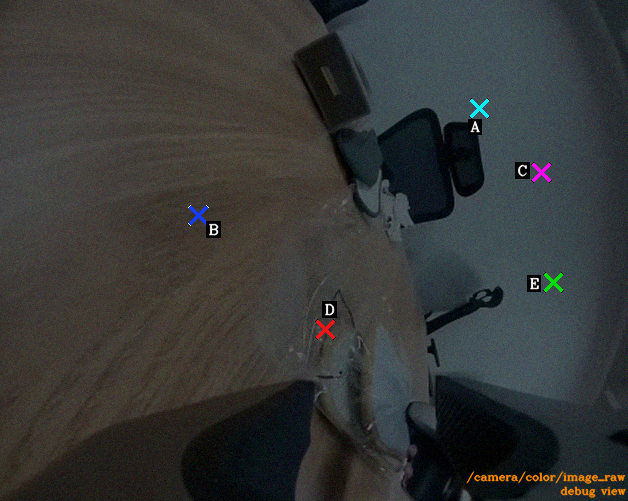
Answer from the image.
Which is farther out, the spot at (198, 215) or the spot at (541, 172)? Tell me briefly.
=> That's the spot at (541, 172).
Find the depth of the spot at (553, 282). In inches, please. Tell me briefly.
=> The camera is 38.9in from the spot at (553, 282).
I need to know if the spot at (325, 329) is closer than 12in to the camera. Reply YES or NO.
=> YES
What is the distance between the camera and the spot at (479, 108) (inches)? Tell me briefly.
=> Looks like 38.0in.
